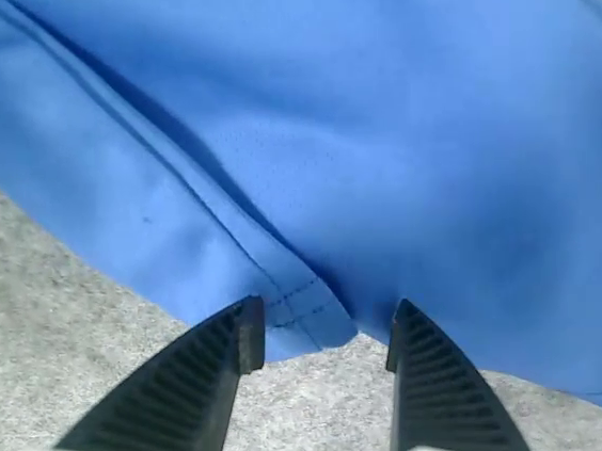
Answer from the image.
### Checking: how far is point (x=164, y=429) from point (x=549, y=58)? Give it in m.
About 0.121 m.

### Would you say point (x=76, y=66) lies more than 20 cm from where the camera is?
No.

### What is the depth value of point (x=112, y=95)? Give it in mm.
About 129 mm.

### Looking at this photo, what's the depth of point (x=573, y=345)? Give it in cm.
About 15.6 cm.

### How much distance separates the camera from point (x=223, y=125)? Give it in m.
About 0.134 m.

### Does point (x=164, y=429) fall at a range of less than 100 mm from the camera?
Yes.

